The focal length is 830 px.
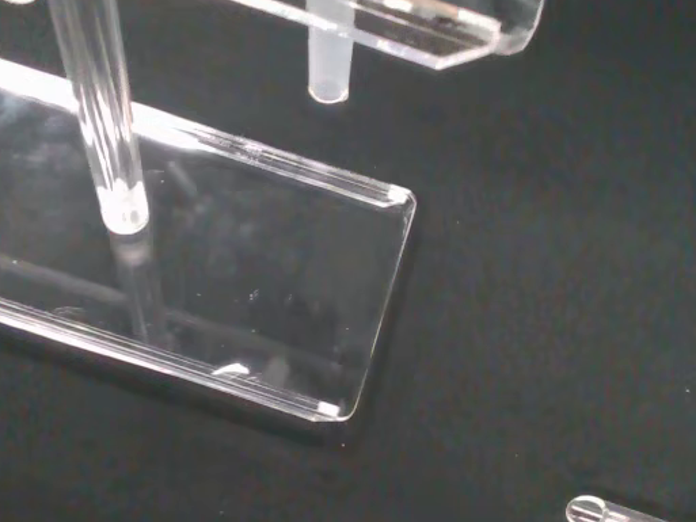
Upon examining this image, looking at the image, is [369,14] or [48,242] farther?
[48,242]

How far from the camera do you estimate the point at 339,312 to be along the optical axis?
0.29 meters

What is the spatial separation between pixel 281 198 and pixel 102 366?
0.295ft

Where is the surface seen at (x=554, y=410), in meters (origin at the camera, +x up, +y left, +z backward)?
(-0.052, -0.071, -0.288)

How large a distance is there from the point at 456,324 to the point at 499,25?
182 millimetres

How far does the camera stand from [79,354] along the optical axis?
0.28 metres

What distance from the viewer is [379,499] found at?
0.875 ft

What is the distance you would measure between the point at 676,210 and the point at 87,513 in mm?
245

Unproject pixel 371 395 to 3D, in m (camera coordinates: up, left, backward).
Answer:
(-0.046, -0.008, -0.282)

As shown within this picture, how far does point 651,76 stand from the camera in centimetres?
36.7

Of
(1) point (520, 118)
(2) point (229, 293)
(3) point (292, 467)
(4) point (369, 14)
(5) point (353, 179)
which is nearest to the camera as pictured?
(4) point (369, 14)

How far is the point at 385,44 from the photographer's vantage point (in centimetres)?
13.4

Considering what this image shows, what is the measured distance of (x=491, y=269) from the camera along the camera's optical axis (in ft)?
1.02

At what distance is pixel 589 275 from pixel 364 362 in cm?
9.5

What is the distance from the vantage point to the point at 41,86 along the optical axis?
1.059 feet

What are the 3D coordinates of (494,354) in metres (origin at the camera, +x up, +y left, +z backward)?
(-0.033, -0.052, -0.295)

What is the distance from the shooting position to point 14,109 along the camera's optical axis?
12.44 inches

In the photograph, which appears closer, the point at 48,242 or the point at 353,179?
the point at 48,242

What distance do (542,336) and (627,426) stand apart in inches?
1.62

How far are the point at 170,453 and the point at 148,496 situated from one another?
0.01 meters

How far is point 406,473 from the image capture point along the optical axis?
0.892 feet

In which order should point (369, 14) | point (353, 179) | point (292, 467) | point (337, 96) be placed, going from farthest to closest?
point (353, 179) → point (292, 467) → point (337, 96) → point (369, 14)

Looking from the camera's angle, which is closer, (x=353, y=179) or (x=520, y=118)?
(x=353, y=179)
